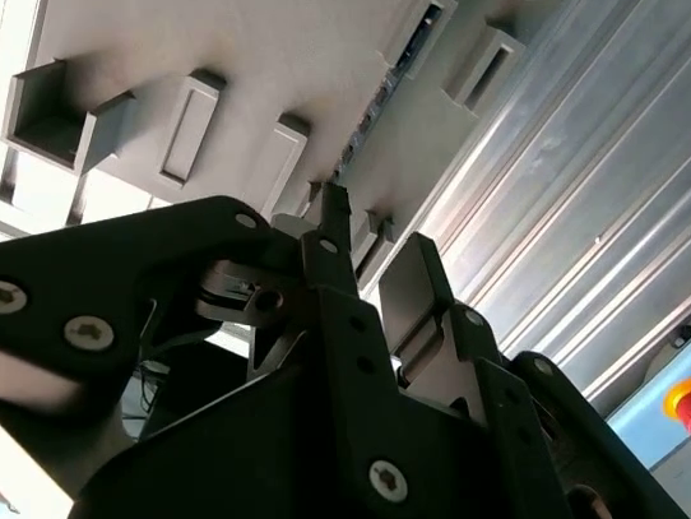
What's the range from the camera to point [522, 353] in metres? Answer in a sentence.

Seen from the camera, point [522, 353] lies at a depth of 0.127m.

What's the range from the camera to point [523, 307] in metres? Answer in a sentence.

Seen from the camera, point [523, 307] lies at a depth of 0.325m.

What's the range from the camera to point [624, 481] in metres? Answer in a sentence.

Seen from the camera, point [624, 481] lies at a depth of 0.096m.

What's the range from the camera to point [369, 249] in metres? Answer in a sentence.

Seen from the camera, point [369, 249] lies at a depth of 0.271m.

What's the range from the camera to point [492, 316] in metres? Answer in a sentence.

Seen from the camera, point [492, 316] lies at a depth of 0.328m.

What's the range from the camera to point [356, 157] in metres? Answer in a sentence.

Seen from the camera, point [356, 157] lies at a depth of 0.269m.

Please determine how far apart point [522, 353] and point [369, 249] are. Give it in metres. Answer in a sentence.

Measured point to point, point [522, 353] and point [369, 249] are 0.150m apart.

